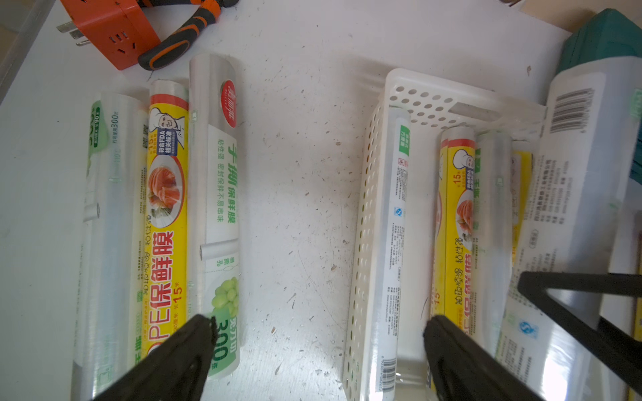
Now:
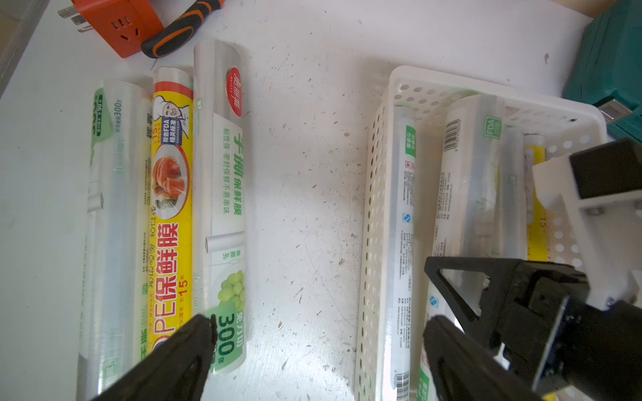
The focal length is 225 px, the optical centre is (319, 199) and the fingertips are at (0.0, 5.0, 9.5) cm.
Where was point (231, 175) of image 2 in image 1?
[225, 185]
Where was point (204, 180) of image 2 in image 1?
[198, 190]
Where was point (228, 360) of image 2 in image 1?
[222, 365]
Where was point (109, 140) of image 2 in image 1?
[105, 151]
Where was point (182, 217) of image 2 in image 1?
[176, 225]
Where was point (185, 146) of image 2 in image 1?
[180, 157]
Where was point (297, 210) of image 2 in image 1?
[290, 217]
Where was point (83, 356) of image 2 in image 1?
[77, 364]
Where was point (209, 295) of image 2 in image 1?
[203, 302]
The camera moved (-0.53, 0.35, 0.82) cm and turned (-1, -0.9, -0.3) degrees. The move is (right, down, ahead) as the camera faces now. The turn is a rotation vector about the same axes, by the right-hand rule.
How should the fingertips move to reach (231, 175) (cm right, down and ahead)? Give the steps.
Same point in image 1: (225, 185)
Lens distortion: small
Corrected for the turn = (225, 185) rotated by (1, 0.9, 0.3) degrees = (229, 181)
Parallax in y = 181 - 175 = 6 px, too small to triangulate
Depth ≈ 21.9 cm
Right of the camera ≈ -8.6 cm
Down from the camera ≈ -2.1 cm
Offset = (right, down, depth) - fingertips = (-8.6, -2.1, 21.9) - (0.0, 5.0, 9.5) = (-8.6, -7.1, 12.4) cm
Is that point where the fingertips would close? no
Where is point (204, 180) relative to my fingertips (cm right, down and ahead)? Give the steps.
Same point in image 1: (198, 190)
Lens distortion: small
Corrected for the turn = (198, 190) rotated by (1, 0.9, 0.3) degrees = (202, 186)
Parallax in y = 186 - 180 = 6 px, too small to triangulate
Depth ≈ 21.2 cm
Right of the camera ≈ -11.0 cm
Down from the camera ≈ -1.6 cm
Offset = (right, down, depth) - fingertips = (-11.0, -1.6, 21.2) - (0.0, 5.0, 9.5) = (-11.0, -6.6, 11.7) cm
Is that point where the fingertips would close? no
